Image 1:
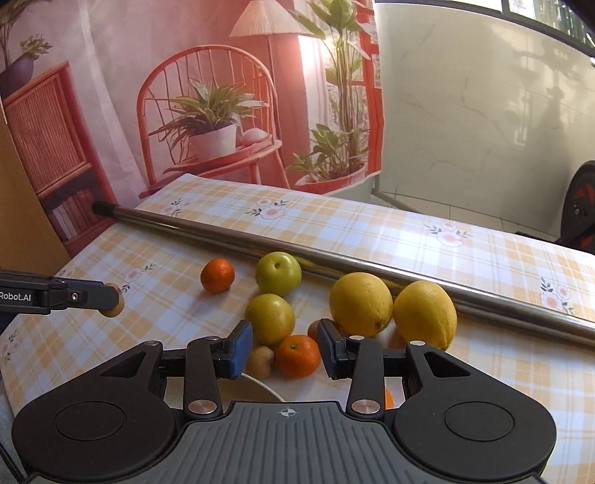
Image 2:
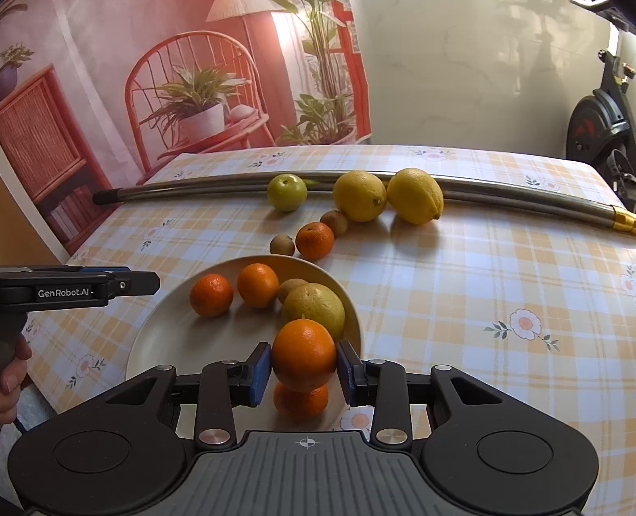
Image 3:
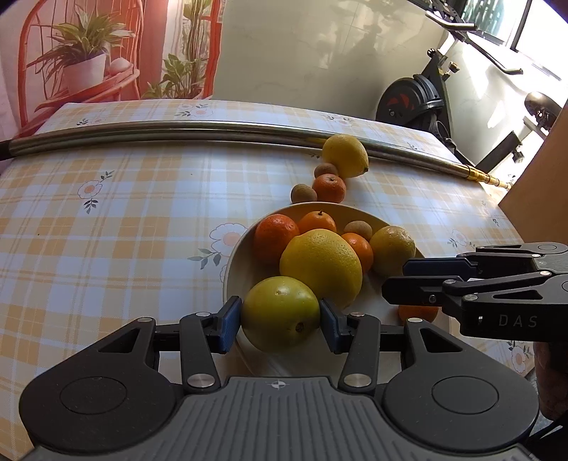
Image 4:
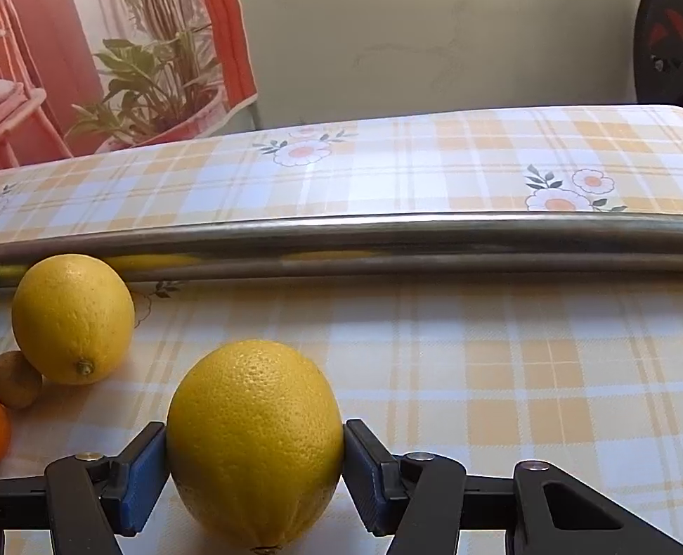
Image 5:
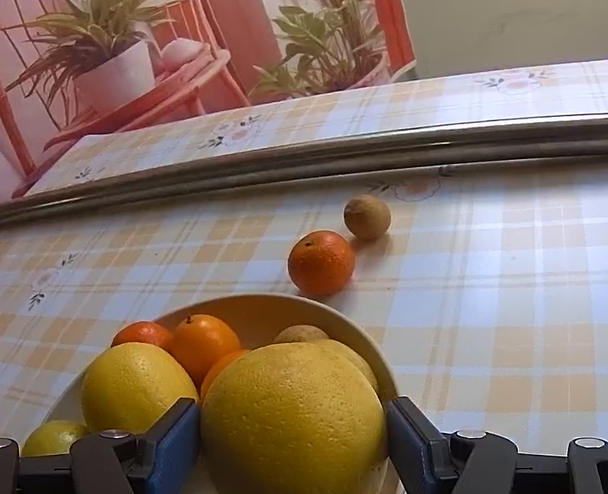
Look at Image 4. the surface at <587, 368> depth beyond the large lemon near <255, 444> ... 8.5 cm
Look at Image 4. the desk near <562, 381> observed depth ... 19.2 cm
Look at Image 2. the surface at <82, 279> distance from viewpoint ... 13.9 cm
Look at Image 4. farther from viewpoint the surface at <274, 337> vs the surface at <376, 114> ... The surface at <376, 114>
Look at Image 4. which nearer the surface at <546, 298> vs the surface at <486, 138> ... The surface at <546, 298>
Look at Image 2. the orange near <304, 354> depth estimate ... 12.6 cm
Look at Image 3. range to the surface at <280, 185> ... 30.4 cm
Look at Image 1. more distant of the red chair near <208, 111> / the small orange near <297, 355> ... The red chair
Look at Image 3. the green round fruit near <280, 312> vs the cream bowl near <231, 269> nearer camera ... The green round fruit
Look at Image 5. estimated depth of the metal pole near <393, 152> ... 37.1 cm
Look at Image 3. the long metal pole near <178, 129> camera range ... 31.0 cm
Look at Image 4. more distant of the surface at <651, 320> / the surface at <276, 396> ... The surface at <651, 320>
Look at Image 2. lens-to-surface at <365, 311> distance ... 24.7 cm
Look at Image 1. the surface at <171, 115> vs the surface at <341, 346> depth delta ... 51.5 cm
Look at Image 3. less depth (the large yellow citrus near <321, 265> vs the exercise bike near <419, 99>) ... The large yellow citrus
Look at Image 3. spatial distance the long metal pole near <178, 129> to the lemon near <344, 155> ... 21.7 cm
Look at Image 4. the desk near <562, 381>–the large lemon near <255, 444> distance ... 13.5 cm
